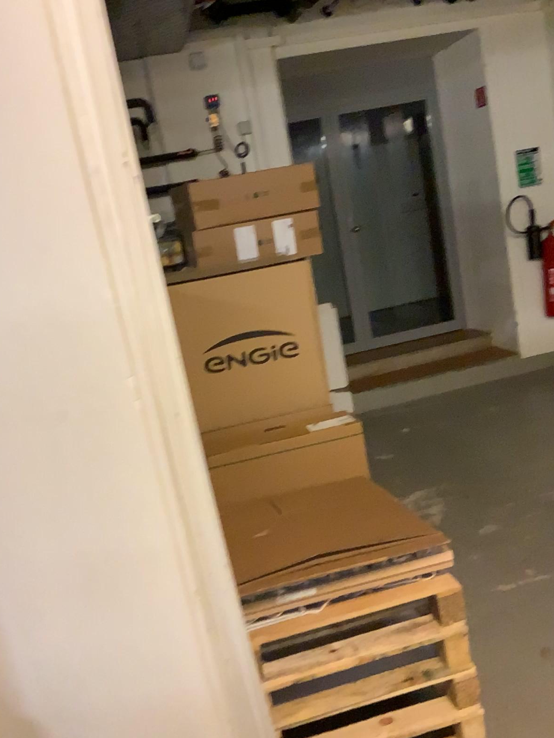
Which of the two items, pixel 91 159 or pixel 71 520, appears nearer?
pixel 91 159

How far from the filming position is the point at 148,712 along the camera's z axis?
3.75 ft

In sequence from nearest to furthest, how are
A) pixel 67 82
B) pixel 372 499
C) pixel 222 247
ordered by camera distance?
pixel 67 82
pixel 372 499
pixel 222 247

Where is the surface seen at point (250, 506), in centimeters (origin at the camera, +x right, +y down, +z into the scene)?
(-8, 43, 234)

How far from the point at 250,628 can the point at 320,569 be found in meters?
0.24

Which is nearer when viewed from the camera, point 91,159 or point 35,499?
point 91,159

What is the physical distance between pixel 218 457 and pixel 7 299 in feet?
6.38

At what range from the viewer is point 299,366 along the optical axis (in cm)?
307

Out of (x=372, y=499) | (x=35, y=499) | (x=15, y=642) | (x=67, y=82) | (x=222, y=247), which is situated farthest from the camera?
(x=222, y=247)

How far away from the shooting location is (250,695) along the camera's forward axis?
4.50 feet

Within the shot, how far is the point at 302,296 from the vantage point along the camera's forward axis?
3.05 m

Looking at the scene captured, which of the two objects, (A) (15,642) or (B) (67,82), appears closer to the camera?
(B) (67,82)

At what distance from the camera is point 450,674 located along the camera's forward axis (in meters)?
2.07

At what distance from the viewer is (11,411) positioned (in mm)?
1038

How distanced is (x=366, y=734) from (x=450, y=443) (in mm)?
2702

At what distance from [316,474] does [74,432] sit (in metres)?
1.79

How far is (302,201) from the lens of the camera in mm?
3695

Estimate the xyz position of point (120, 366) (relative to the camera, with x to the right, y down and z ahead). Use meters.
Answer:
(-0.21, 0.00, 1.00)

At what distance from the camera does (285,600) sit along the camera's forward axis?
1958mm

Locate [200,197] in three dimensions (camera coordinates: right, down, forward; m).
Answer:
(-0.37, -0.84, 3.67)

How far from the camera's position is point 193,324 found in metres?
2.97

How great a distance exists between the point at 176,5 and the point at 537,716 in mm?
3765

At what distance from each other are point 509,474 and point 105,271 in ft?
11.2
